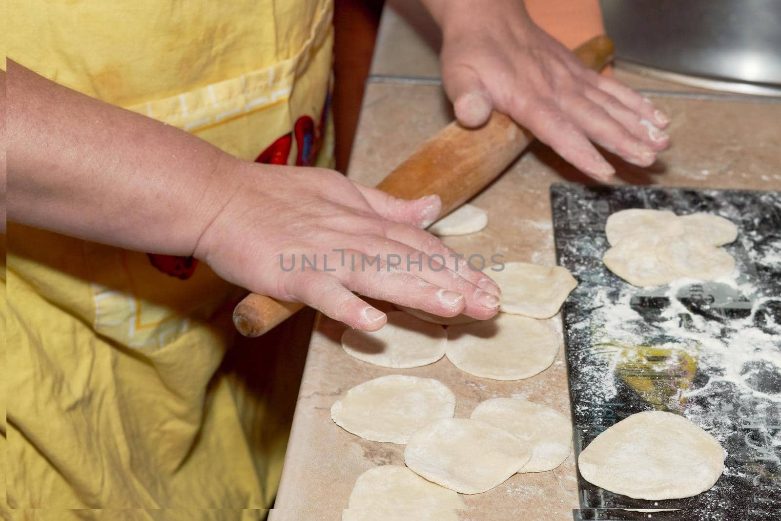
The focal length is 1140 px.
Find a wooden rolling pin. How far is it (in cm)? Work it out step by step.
Location: (440, 177)
Endpoints: (236, 326), (611, 45)
Apparent size = sqrt((611 - 236)^2 + (326 - 45)^2) = 469 px
Physical size ≈ 39.0 cm
Distance from the camera = focal length * physical size / apparent size = 1140 * 39.0 / 469 = 94.8 cm
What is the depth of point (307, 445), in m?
0.748
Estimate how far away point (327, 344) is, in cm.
83.1
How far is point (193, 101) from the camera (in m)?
0.899
